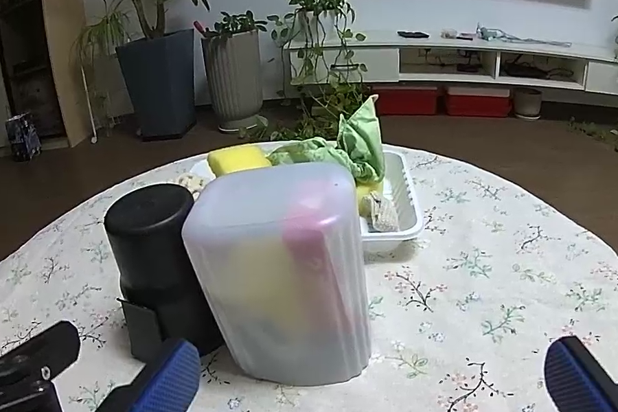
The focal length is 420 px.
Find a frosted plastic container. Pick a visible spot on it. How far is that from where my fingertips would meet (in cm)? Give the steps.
Where the fingertips would meet: pixel (373, 337), depth ≈ 12.9 cm
Frosted plastic container: pixel (272, 241), depth ≈ 22.3 cm
Forward = object depth - fingertip depth = 22.3 - 12.9 = 9.4 cm
Right of the fingertips ≈ -5.4 cm
Down from the fingertips ≈ -2.6 cm
Total distance = sqrt(forward^2 + right^2 + down^2) = sqrt(9.4^2 + (-5.4)^2 + (-2.6)^2) = 11.1 cm
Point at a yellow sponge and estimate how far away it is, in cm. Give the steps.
Location: (245, 157)
Edge pixels: (208, 165), (263, 153)
Size in pixels = sqrt((263 - 208)^2 + (165 - 153)^2) = 56 px
True size ≈ 6.1 cm
Distance = focal length * true size / size in pixels = 420 * 6.1 / 56 = 45.8 cm
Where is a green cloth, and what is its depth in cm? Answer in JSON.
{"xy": [356, 148], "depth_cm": 44.1}
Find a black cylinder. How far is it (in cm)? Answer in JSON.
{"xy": [142, 225], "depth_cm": 24.3}
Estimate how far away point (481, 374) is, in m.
0.278
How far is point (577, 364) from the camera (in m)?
0.089
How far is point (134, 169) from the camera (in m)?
1.725
